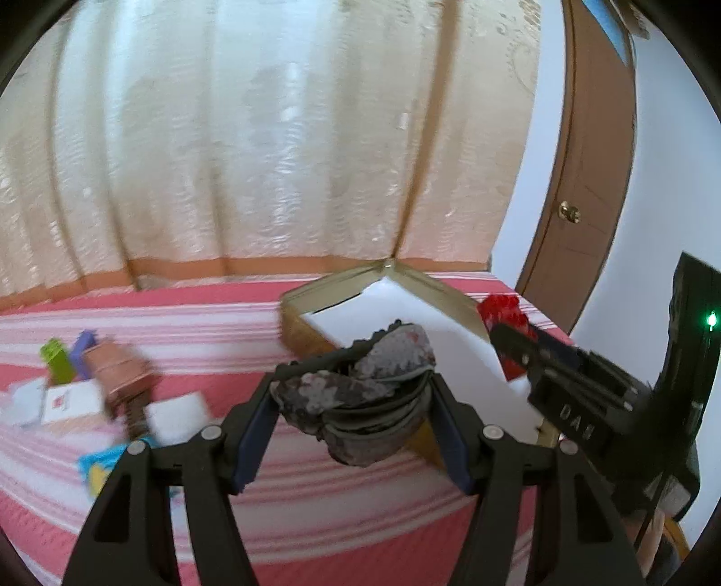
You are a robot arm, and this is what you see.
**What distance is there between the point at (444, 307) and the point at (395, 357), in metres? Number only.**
0.280

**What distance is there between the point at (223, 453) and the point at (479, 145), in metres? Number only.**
0.494

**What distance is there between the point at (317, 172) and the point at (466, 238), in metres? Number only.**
0.314

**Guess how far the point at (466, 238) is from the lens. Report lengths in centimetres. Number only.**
48.8

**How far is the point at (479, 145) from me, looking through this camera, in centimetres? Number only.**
36.0

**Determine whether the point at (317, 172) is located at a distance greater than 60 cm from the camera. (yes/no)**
No

